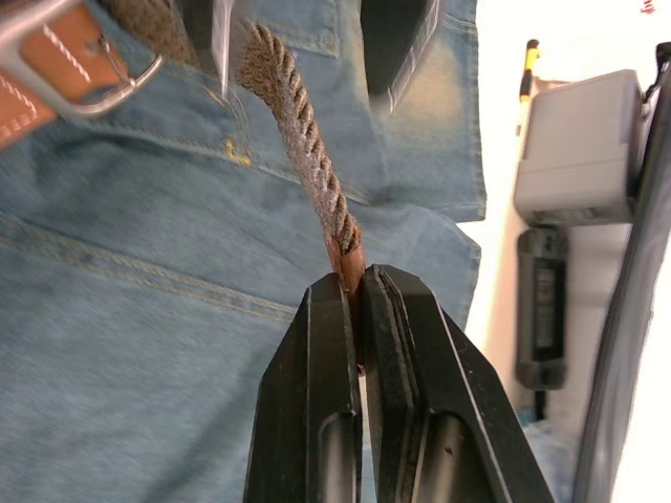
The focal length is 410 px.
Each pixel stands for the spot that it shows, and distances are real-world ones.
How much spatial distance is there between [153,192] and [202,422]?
0.125 meters

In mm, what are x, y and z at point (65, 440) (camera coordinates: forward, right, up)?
(176, -118, -85)

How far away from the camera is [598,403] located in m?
0.387

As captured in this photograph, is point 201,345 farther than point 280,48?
Yes

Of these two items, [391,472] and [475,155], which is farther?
[475,155]

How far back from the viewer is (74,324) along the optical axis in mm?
180

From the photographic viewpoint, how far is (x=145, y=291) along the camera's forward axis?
202 mm

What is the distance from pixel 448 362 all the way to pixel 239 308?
0.190 metres

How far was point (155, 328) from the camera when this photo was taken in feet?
0.672

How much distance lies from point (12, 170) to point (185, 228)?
7.6 cm

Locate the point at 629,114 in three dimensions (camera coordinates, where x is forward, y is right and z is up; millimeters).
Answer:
(474, 343, 154)

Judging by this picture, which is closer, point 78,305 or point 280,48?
point 280,48

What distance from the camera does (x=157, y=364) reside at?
20.5 centimetres

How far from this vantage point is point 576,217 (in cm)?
50.6

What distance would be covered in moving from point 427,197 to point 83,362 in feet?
0.986

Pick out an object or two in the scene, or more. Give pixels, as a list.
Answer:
- silver buckle (80, 62)

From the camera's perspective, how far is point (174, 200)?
0.693 ft

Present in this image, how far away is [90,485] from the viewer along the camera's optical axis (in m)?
0.182
